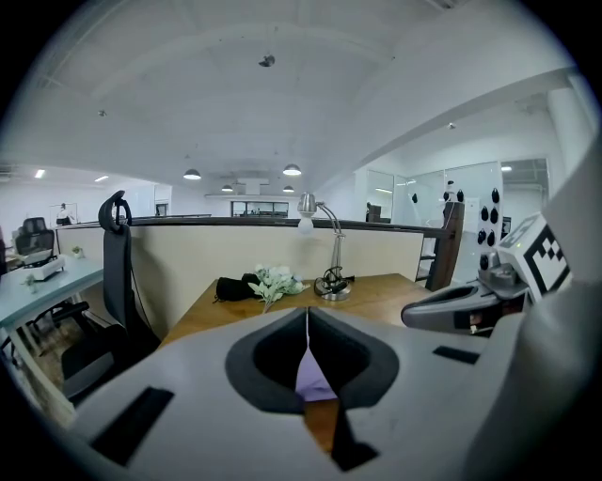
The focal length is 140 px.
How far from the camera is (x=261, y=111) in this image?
7.954 ft

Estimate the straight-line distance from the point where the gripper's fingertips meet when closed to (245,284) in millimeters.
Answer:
423

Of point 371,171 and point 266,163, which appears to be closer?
point 371,171

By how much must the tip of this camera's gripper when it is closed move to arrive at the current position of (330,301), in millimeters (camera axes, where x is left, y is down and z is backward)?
(-91, 184, -393)

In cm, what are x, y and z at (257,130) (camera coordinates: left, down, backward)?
(120.2, -278.4, -301.6)

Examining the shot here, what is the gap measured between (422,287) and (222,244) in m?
0.981

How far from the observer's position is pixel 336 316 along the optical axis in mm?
92

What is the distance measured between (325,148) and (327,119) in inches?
40.92

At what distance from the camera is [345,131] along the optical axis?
273.3cm

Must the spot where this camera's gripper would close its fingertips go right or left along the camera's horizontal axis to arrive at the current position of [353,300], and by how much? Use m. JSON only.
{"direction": "right", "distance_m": 0.181}

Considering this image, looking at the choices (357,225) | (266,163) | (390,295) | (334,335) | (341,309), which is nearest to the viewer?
(334,335)

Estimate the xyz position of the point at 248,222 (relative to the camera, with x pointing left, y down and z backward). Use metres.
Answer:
(0.250, -0.073, -0.613)

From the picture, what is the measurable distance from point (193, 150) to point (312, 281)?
5.288 meters

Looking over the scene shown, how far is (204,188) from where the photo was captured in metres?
4.688

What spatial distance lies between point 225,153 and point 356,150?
3.898m

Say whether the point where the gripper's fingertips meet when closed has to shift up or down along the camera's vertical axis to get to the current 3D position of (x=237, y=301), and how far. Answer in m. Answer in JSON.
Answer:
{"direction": "down", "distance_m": 0.175}

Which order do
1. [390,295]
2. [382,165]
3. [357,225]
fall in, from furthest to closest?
[382,165] > [357,225] > [390,295]

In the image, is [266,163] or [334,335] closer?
[334,335]

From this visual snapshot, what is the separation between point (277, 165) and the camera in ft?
15.244

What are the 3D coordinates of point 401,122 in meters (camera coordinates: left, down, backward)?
(-1.251, -1.501, -1.306)

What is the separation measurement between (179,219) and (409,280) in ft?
4.075

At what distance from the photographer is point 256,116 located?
2574 mm

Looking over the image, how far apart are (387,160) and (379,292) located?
4010 millimetres

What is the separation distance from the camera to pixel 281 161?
4403mm

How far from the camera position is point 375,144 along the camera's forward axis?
1919 millimetres

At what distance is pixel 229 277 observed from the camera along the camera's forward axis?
61.0 cm

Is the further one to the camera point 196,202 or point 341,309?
point 196,202
